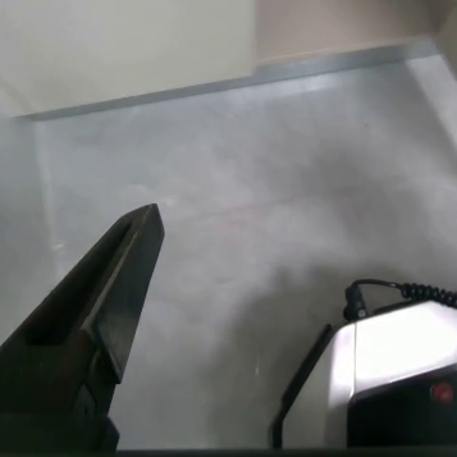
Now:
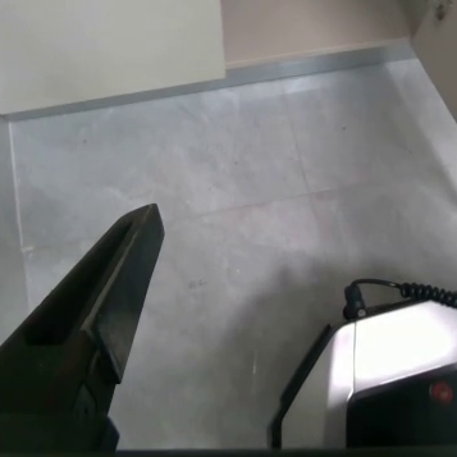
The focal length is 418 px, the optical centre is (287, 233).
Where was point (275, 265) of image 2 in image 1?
[301, 262]
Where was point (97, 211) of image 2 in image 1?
[125, 209]
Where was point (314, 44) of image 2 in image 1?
[339, 41]
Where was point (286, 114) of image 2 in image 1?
[308, 111]
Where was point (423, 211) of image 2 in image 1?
[446, 207]
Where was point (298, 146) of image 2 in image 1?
[322, 143]
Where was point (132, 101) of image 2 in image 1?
[157, 100]
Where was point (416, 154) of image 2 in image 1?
[438, 150]
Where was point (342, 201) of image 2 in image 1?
[366, 197]
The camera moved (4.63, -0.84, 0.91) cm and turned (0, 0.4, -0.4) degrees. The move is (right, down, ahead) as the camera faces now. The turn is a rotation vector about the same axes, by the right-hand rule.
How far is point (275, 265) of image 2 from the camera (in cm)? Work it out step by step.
In image 1: (301, 262)
Lens distortion: small
With the camera's turn undone = (301, 262) rotated by (0, -0.4, 0.4) degrees = (298, 262)
Disparity in x = 298 - 275 = 23 px
Pixels from centre = 298 - 287 = 11 px
Depth = (focal length * move right - pixels from centre * move ahead) / disparity = (418 * 4.63 - 11 * 0.91) / 23 = (1935.34 - 10.01) / 23 = 1925.33 / 23 = 83.7 cm
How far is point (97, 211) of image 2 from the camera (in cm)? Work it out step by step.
In image 1: (125, 209)
Lens distortion: small
With the camera's turn undone = (125, 209) rotated by (0, -0.4, 0.4) degrees = (122, 208)
Disparity in x = 122 - 97 = 25 px
Pixels from centre = 122 - 287 = -165 px
Depth = (focal length * move right - pixels from centre * move ahead) / disparity = (418 * 4.63 - (-165) * 0.91) / 25 = (1935.34 - (-150.15)) / 25 = 2085.49 / 25 = 83.4 cm
